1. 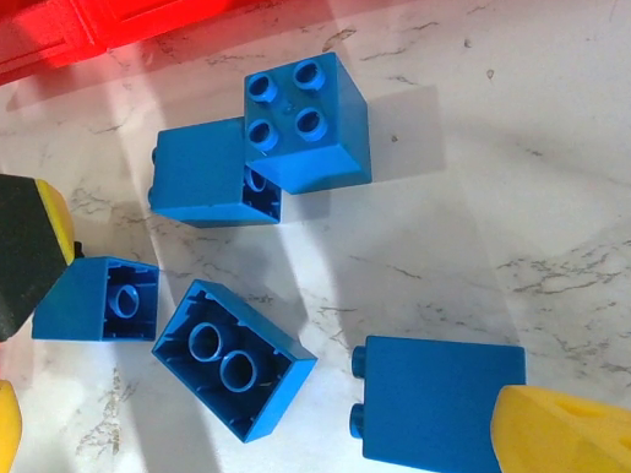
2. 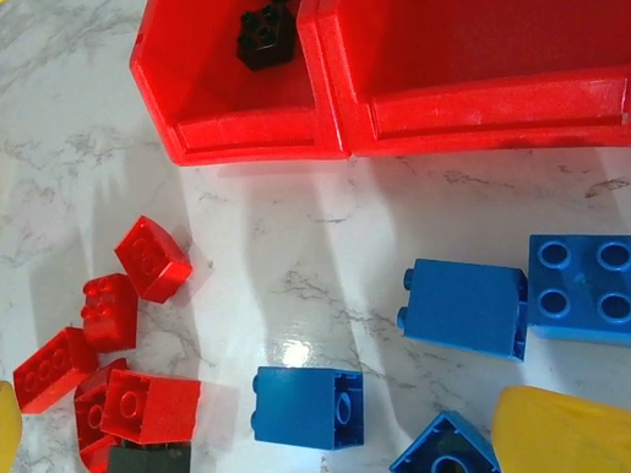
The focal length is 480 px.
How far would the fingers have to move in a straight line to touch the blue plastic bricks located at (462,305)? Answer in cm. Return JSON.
{"estimate_cm": 11.5}
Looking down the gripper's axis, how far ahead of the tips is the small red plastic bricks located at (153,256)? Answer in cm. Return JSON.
{"estimate_cm": 19.1}
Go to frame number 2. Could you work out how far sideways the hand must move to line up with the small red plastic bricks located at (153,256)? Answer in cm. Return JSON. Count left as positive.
{"left_cm": 6.4}
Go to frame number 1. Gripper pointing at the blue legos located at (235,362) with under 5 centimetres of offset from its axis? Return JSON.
{"estimate": true}
